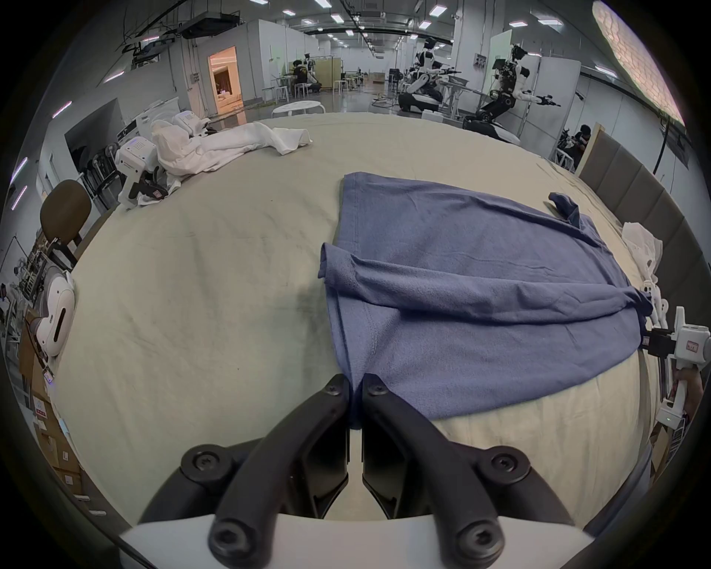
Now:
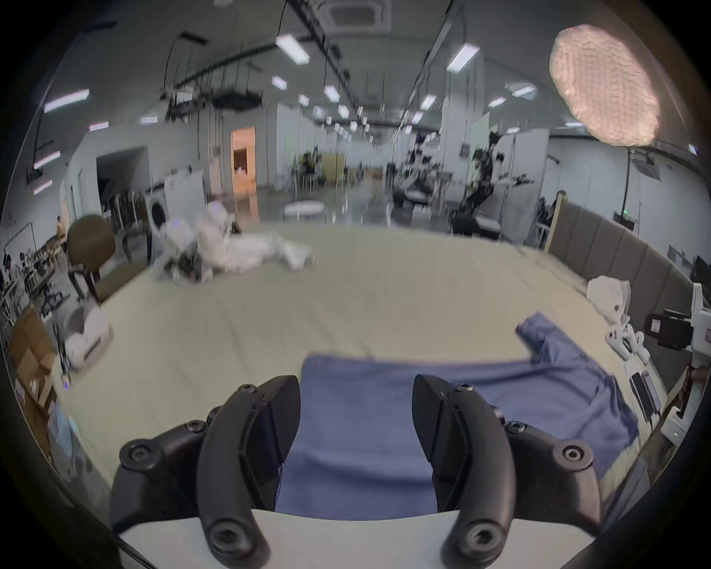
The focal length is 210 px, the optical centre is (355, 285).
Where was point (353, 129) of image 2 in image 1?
[349, 35]
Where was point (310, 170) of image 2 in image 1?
[303, 78]
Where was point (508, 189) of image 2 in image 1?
[530, 107]
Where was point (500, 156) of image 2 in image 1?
[525, 70]
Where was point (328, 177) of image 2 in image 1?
[323, 85]
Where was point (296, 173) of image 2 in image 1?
[287, 81]
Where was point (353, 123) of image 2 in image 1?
[349, 31]
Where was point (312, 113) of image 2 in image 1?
[300, 24]
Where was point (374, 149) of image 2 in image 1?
[375, 56]
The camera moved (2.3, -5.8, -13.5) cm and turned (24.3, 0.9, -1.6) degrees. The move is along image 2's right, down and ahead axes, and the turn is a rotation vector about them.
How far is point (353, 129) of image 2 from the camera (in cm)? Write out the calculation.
In image 1: (349, 35)
Lens distortion: too large to triangulate
Estimated depth ≈ 550.9 cm
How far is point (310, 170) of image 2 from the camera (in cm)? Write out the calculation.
In image 1: (303, 78)
Lens distortion: too large to triangulate
Estimated depth ≈ 577.7 cm
